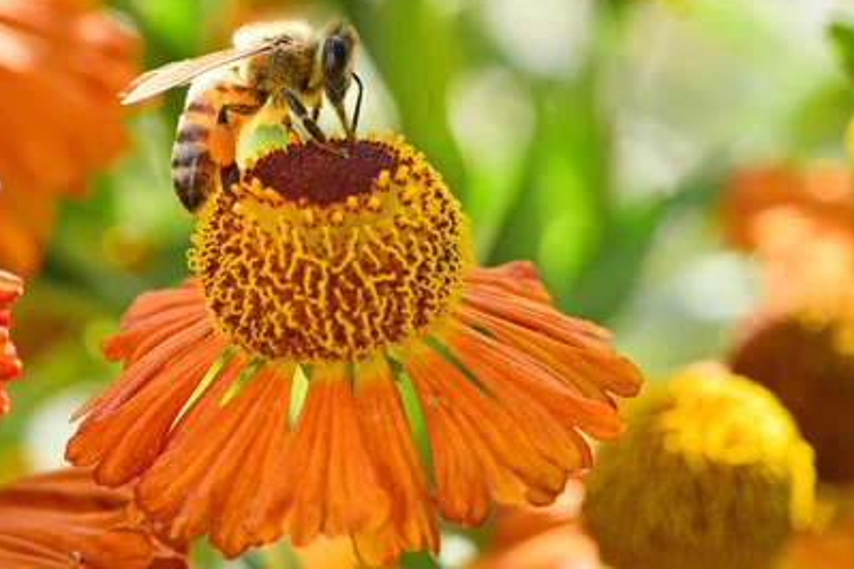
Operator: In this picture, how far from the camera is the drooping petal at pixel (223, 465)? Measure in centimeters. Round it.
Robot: The drooping petal at pixel (223, 465) sits about 16 centimeters away.
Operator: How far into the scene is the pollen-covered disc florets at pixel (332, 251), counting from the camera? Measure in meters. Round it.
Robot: Depth: 0.17 meters.
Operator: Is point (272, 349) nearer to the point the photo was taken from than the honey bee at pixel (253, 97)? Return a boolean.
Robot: true
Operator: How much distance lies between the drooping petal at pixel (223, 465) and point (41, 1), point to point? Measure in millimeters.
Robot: My estimate is 89 millimeters.
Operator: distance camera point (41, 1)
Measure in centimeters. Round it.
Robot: About 25 centimeters from the camera.
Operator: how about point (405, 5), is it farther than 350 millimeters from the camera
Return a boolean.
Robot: false
